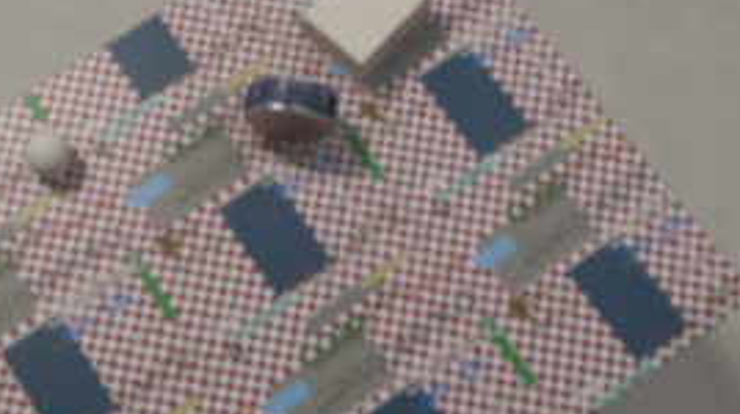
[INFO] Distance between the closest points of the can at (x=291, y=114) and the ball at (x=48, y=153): 15.9 centimeters
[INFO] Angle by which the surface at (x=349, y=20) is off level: 0 deg
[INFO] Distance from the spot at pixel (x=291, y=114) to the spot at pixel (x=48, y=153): 22.1 centimeters
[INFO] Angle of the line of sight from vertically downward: 14 deg
